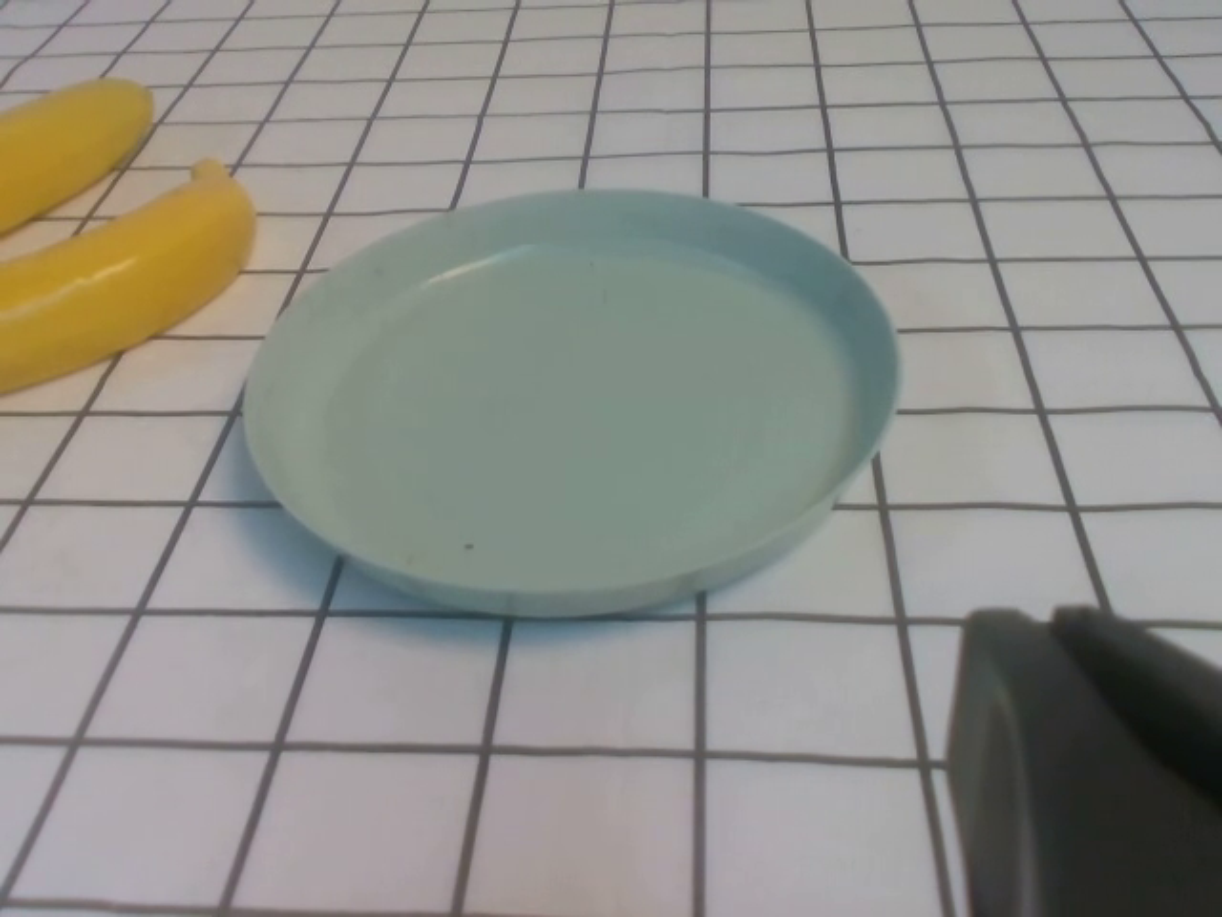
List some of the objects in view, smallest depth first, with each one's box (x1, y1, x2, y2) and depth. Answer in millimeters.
- light green plate: [244, 191, 897, 615]; 369 mm
- yellow banana: [0, 160, 256, 394]; 383 mm
- yellow banana: [0, 78, 153, 233]; 477 mm

